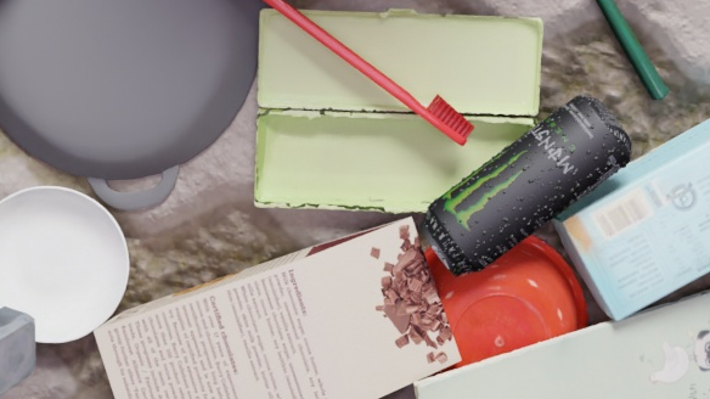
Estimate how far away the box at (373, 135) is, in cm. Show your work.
Edges: (257, 110), (540, 110)
True size: about 18.6 cm
Apparent size = 540 - 257 = 283 px
Focal length: about 1120 px
Distance = focal length * true size / apparent size = 1120 * 18.6 / 283 = 73.6 cm
